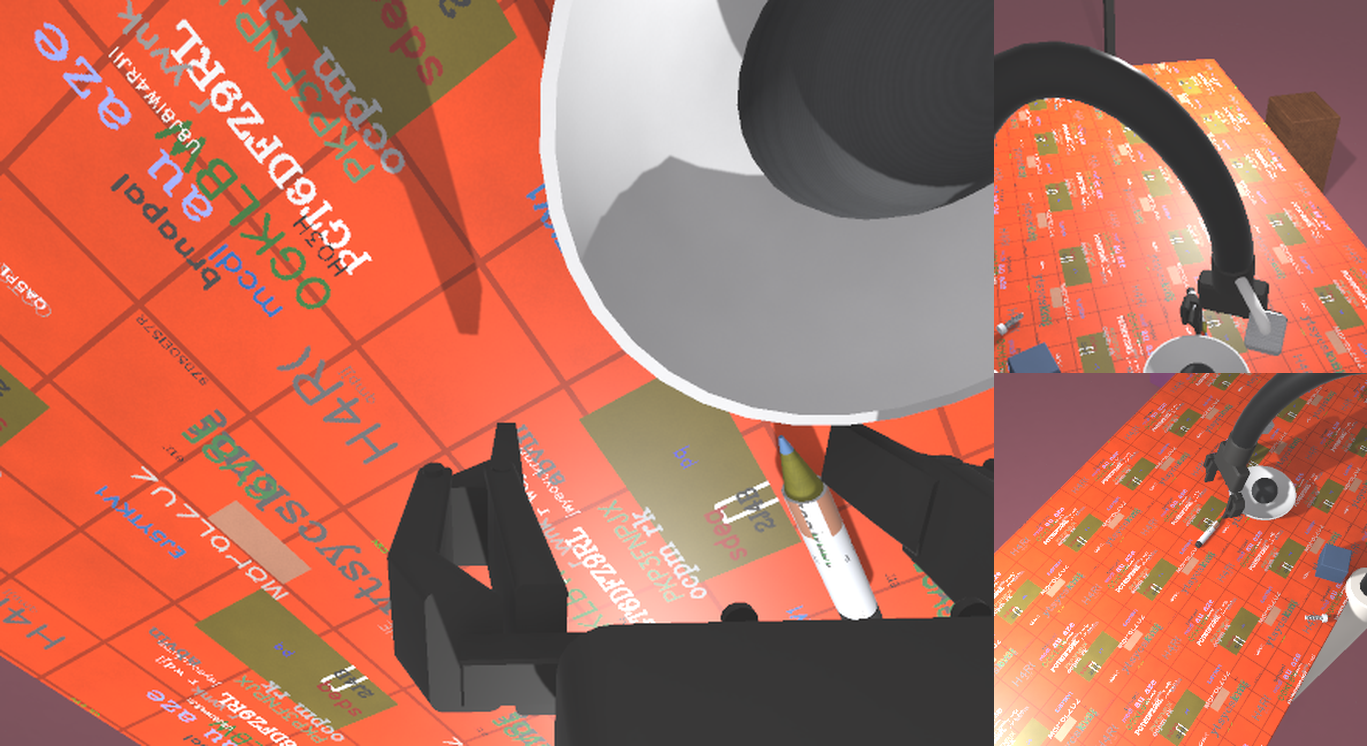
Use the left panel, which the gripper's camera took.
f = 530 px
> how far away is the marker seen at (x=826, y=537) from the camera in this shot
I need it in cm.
17
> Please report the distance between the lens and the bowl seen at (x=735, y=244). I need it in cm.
14
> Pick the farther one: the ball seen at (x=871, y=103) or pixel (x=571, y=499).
pixel (x=571, y=499)
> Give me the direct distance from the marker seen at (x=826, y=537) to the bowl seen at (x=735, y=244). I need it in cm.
10
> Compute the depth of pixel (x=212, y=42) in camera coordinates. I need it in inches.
5
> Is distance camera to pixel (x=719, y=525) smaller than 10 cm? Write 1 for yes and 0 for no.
0
